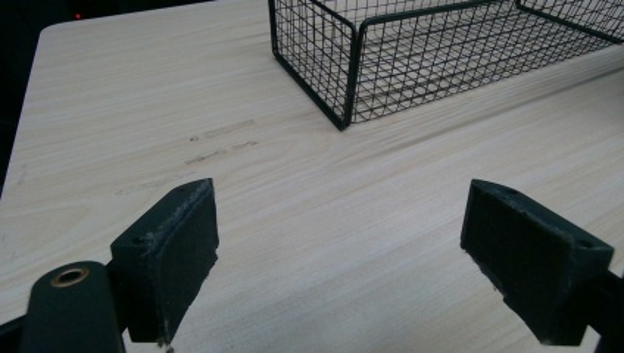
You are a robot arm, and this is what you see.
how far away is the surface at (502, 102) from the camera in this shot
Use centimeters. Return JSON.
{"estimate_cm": 28.0}

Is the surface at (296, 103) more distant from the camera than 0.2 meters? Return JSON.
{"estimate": true}

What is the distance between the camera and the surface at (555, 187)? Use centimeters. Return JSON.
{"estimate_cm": 21.1}

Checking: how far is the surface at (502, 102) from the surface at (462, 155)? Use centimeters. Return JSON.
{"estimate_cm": 8.9}

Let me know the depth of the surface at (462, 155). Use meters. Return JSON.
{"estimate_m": 0.234}

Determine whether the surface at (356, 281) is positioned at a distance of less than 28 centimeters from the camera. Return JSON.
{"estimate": true}

